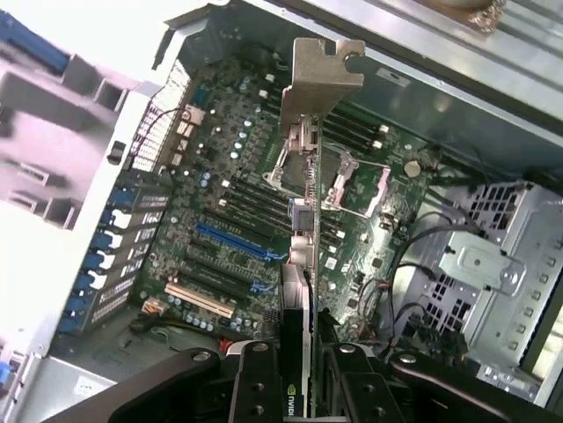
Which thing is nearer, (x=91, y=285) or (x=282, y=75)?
(x=91, y=285)

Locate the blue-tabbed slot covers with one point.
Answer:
(110, 239)

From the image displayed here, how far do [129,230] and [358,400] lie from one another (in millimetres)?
306

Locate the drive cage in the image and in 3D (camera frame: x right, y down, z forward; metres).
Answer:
(493, 265), at (0.216, 0.051, 0.350)

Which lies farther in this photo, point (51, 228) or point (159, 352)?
point (51, 228)

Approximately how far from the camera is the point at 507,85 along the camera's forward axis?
0.444m

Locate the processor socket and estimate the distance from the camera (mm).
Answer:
(352, 189), 424 mm

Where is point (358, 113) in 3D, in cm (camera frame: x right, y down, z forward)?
(9.4, -12.4, 42.0)

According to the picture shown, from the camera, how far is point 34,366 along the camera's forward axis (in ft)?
0.904

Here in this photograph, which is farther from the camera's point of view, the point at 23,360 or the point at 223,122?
the point at 223,122

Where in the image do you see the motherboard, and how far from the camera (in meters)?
(221, 185), 0.418 meters

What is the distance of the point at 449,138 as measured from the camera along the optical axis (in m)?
0.391

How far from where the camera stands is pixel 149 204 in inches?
13.82

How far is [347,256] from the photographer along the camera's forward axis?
0.428 meters

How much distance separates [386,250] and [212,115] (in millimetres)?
270

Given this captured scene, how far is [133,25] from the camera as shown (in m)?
0.432

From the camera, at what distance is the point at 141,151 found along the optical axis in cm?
33.1

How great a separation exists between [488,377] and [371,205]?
206 millimetres

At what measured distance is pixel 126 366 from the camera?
30.9 centimetres

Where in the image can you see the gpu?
(310, 203)

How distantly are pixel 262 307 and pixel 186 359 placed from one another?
33.9cm

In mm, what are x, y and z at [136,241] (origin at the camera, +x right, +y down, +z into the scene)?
(-154, 28, 369)
